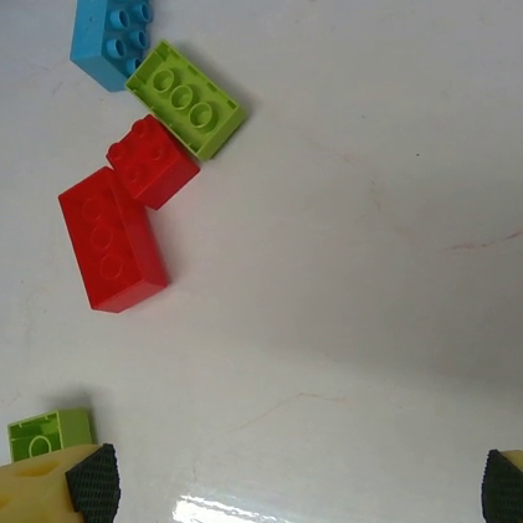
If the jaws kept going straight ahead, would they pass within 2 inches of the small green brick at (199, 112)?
no

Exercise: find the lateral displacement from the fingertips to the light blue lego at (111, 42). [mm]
Estimate: 94 millimeters left.

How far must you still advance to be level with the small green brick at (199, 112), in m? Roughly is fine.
That'd be 0.19 meters.

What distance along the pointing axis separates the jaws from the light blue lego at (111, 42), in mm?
200 millimeters.

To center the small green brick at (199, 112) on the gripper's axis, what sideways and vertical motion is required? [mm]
The gripper should go 50 millimeters left and 46 millimeters up.

